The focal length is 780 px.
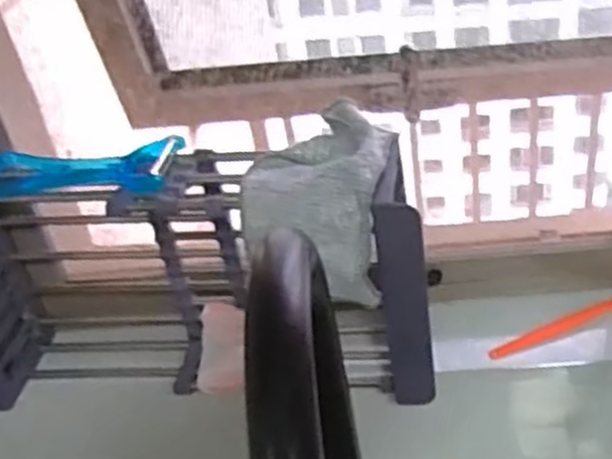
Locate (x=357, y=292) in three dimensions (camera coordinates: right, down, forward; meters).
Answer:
(0.035, 0.043, 0.527)

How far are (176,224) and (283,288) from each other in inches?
12.31

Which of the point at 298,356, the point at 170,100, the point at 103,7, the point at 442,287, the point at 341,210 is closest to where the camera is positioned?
the point at 298,356

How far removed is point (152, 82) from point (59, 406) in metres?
0.357

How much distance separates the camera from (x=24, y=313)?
0.685 metres

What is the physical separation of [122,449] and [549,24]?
1.879 feet

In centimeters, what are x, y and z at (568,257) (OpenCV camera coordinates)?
(22.9, 2.5, 65.1)

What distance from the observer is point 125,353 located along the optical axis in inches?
28.39

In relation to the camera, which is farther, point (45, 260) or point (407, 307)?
point (45, 260)

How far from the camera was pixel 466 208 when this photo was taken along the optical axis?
886 millimetres

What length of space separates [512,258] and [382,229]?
7.96 inches

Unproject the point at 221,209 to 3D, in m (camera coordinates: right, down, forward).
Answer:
(-0.055, -0.014, 0.533)

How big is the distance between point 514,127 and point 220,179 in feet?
1.372

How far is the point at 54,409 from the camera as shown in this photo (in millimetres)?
706

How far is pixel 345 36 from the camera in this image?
0.735 metres

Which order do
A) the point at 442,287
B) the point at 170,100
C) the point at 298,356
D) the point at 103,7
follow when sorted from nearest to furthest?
1. the point at 298,356
2. the point at 442,287
3. the point at 103,7
4. the point at 170,100

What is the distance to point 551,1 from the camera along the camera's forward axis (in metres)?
0.742

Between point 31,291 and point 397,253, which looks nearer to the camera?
point 397,253

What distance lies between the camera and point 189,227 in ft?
2.063

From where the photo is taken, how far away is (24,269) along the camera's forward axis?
66.9 centimetres

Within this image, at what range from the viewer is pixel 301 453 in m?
0.290

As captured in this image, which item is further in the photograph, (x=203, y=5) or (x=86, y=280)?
(x=86, y=280)

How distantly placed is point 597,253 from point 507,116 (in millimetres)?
251
